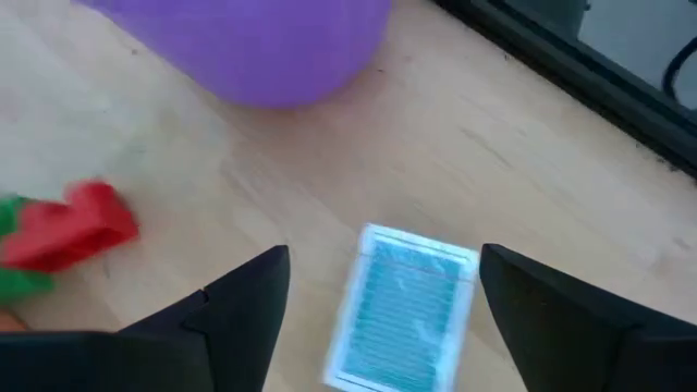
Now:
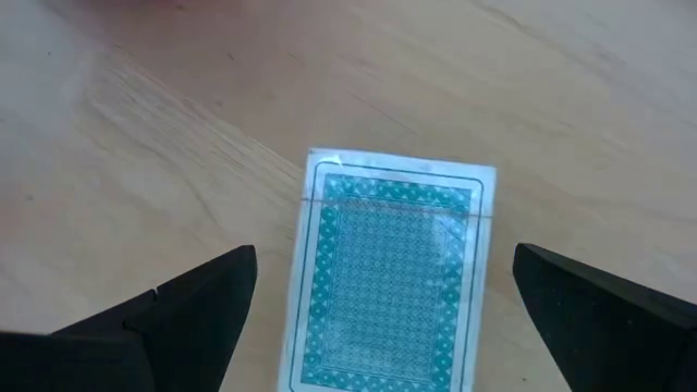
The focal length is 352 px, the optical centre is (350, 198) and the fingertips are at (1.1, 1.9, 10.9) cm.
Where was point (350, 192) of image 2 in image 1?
[388, 253]
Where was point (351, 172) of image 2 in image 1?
[391, 241]
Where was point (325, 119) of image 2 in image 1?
[376, 203]
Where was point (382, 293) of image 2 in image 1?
[399, 322]
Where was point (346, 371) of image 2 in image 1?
[368, 373]
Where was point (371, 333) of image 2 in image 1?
[387, 351]
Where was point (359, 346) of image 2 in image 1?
[378, 358]
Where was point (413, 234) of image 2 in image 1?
[423, 286]
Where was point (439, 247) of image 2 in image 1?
[438, 298]
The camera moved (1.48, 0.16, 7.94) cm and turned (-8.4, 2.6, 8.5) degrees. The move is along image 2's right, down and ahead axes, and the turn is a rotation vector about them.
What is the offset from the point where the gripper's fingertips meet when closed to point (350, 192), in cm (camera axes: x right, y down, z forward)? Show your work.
Match in image 1: (388, 253)
Lens distortion: small
Corrected for the turn = (388, 253) rotated by (8.4, -2.6, -8.5) degrees = (375, 196)
Shift in x = 375 - 350 = 25 px
Pixels from centre = 375 - 350 = 25 px
Depth = (focal length * move right - pixels from centre * move ahead) / shift = (352 * 1.48 - 25 * 7.94) / 25 = (520.96 - 198.5) / 25 = 322.46 / 25 = 12.9 cm
Right of the camera = (x - centre x) * depth / focal length = (350 - 350) * 12.9 / 352 = 0.0 cm
Down from the camera = (y - centre y) * depth / focal length = (192 - 198) * 12.9 / 352 = -0.2 cm
From the fingertips = (right, down, depth) - fingertips = (0.0, -0.2, 12.9) - (1.1, 1.9, 10.9) = (-1.1, -2.1, 2.0) cm
Would closing now pinch that exact spot? no
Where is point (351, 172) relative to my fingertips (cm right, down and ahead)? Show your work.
Match in image 1: (391, 241)
Lens distortion: small
Corrected for the turn = (391, 241) rotated by (8.4, -2.6, -8.5) degrees = (377, 184)
Shift in x = 377 - 351 = 26 px
Pixels from centre = 377 - 350 = 27 px
Depth = (focal length * move right - pixels from centre * move ahead) / shift = (352 * 1.48 - 27 * 7.94) / 26 = (520.96 - 214.38) / 26 = 306.58 / 26 = 11.8 cm
Right of the camera = (x - centre x) * depth / focal length = (351 - 350) * 11.8 / 352 = 0.0 cm
Down from the camera = (y - centre y) * depth / focal length = (172 - 198) * 11.8 / 352 = -0.9 cm
From the fingertips = (right, down, depth) - fingertips = (0.0, -0.9, 11.8) - (1.1, 1.9, 10.9) = (-1.1, -2.8, 0.9) cm
Would closing now pinch that exact spot? no
